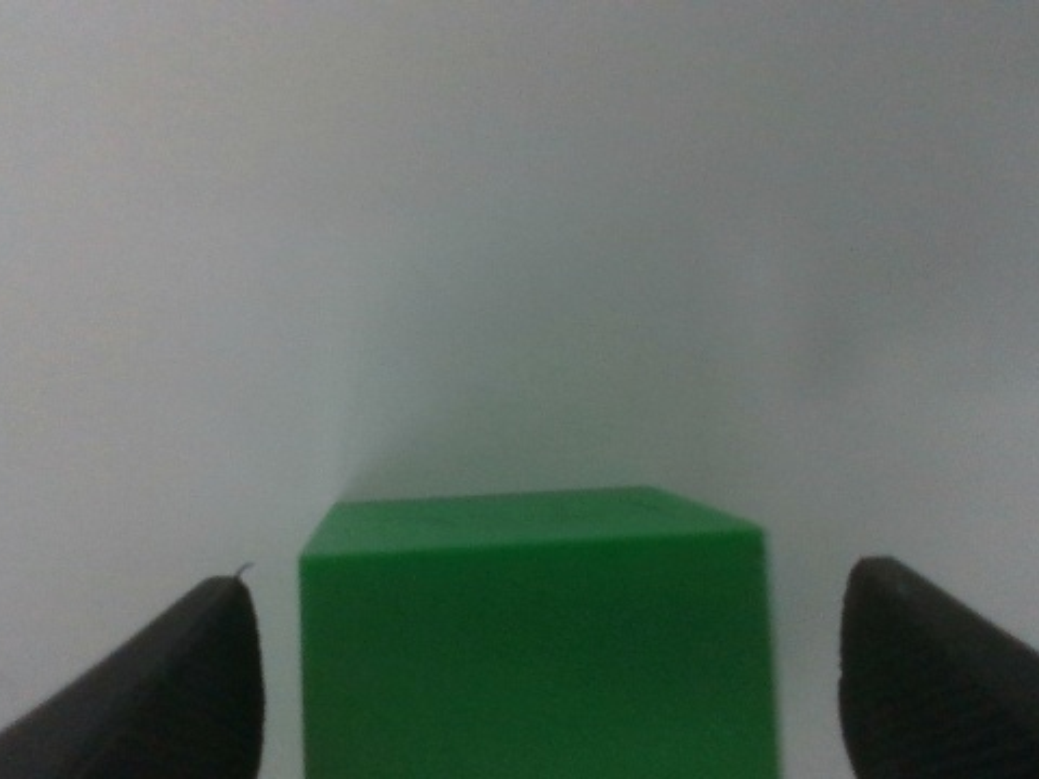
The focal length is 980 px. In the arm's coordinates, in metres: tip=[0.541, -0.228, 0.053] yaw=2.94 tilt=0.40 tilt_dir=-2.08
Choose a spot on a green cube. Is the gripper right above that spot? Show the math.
Green cube: at (542, 635)
Where the gripper would land: (560, 629)
Gap right in the picture ≈ -0.003 m
Gap up in the picture ≈ 0.000 m
Picture right, in the arm's axes = (cos(yaw), sin(yaw)) = (cos(2.94), sin(2.94)) = (-0.980, 0.200)
Picture up, in the arm's axes = (-sin(yaw), cos(yaw)) = (-0.200, -0.980)
Move = gap right × picture right + gap up × picture up = -0.003 × (-0.980, 0.200) + 0.000 × (-0.200, -0.980) = (0.003, -0.001) m
Goal = tip + move = (0.541, -0.228) + (0.003, -0.001) = (0.544, -0.229) m
Distance to move = √(0.003² + (-0.001)²) = 0.003 m
Lined up (within 0.02 m)? 0.003 < 0.02, so yes
